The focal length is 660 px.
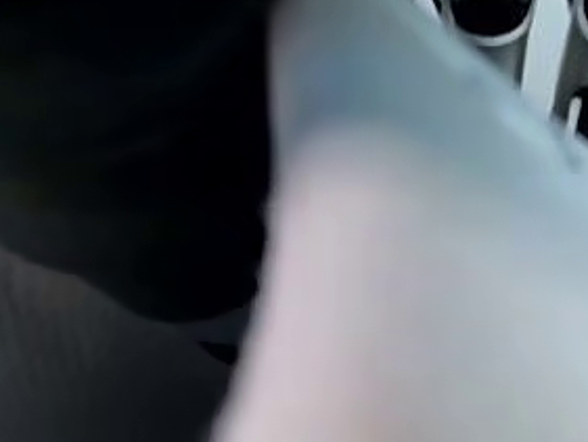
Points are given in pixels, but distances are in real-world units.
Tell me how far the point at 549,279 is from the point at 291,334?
24mm

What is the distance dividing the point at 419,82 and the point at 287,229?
0.70 inches

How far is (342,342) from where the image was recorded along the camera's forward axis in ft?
0.20

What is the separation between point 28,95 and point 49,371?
30 millimetres

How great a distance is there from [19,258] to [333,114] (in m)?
0.04

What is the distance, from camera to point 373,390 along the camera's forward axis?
0.212 ft

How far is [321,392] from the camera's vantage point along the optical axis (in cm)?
6.7

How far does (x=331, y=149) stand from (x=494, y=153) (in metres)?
0.02

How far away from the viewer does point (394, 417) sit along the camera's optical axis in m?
0.06

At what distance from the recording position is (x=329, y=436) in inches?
2.57

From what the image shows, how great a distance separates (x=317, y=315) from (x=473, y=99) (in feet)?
0.09

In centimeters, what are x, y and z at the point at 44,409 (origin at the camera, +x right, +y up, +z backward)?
(-3.5, -2.6, -9.3)

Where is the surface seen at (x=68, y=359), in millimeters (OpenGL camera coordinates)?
(-23, -14, -69)

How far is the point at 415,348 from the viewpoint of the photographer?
0.188 ft

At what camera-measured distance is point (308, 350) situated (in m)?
0.06

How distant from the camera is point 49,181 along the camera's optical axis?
0.08 metres

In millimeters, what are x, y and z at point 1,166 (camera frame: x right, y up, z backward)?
(-34, 6, -82)

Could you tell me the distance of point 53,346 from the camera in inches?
2.73
